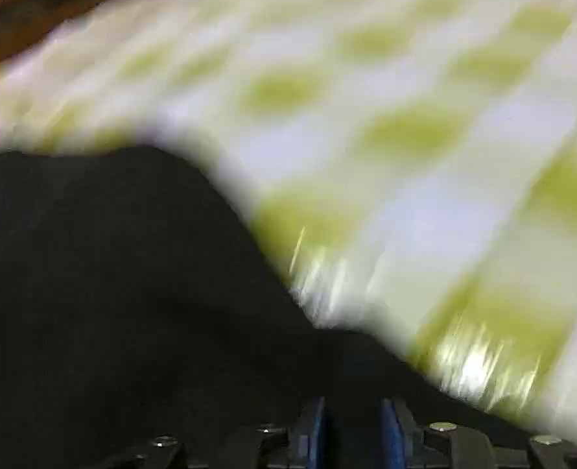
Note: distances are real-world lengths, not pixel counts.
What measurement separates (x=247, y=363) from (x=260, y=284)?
3.2cm

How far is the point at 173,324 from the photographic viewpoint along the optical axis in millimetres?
170

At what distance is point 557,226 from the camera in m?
0.212

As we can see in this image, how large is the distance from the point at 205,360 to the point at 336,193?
0.135 meters

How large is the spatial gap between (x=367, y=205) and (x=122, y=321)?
5.40 inches

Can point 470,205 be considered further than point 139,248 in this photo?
Yes

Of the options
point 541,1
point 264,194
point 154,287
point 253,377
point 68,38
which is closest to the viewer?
point 253,377

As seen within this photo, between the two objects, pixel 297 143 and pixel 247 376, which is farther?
pixel 297 143

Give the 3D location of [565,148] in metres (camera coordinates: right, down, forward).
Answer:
(0.162, -0.056, 0.252)

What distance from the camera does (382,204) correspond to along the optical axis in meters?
0.250

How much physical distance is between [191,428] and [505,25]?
43.4 cm

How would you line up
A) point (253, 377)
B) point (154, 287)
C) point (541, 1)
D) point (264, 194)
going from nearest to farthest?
point (253, 377), point (154, 287), point (264, 194), point (541, 1)

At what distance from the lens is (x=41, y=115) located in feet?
1.692

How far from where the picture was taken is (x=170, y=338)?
16.7cm

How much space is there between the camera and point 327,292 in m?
0.215

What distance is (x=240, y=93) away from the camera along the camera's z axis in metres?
0.379

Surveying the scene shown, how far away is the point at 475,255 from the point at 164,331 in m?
0.140

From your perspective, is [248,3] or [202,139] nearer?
[202,139]

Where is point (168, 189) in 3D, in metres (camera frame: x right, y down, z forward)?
(-0.059, -0.023, 0.231)

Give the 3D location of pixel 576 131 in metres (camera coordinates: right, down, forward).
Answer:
(0.178, -0.071, 0.262)

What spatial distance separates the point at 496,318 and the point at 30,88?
0.719m

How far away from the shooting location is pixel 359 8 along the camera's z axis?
0.488 meters

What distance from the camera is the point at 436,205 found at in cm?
24.0
